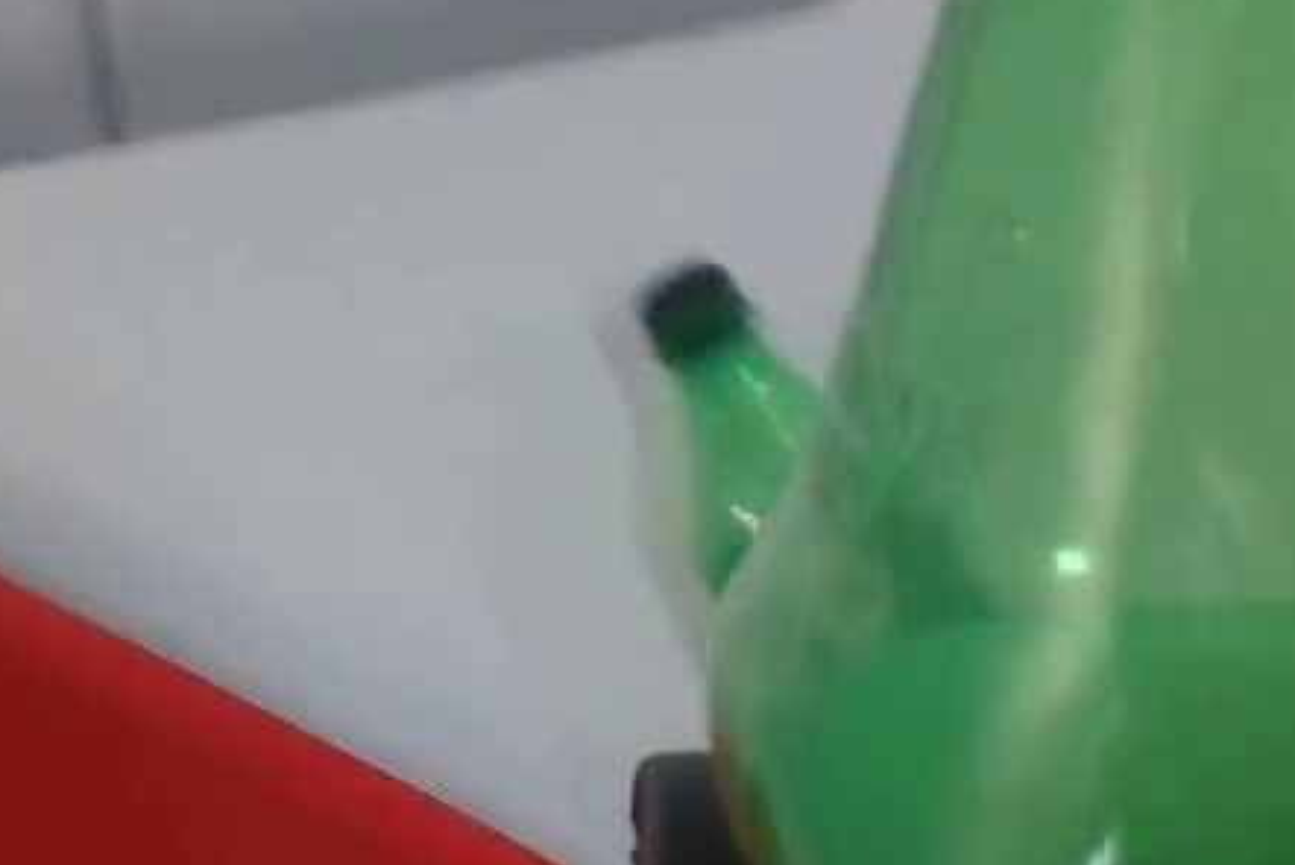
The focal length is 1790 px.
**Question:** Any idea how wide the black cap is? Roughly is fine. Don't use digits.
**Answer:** Three centimetres.

